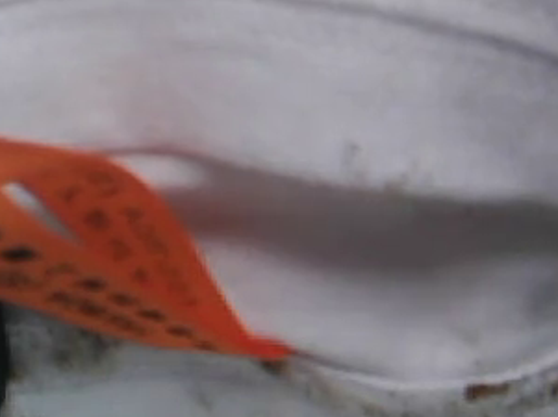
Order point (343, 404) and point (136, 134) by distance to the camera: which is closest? point (136, 134)
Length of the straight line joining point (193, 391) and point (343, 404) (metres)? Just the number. 0.021
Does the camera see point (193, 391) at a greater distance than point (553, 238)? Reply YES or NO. YES
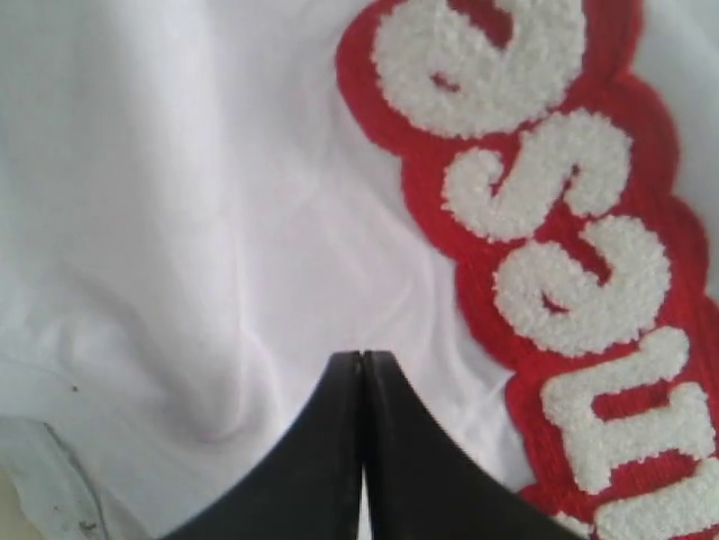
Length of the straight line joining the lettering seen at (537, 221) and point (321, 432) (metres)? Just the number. 0.103
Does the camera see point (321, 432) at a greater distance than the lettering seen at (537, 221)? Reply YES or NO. NO
